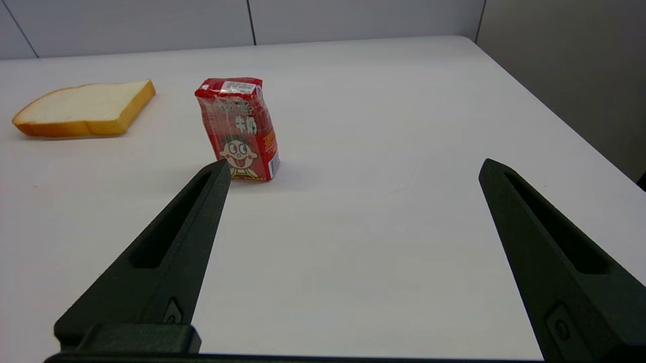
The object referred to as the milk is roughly 8.6 centimeters long.
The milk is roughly 5.2 centimeters across.
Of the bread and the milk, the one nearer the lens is the milk.
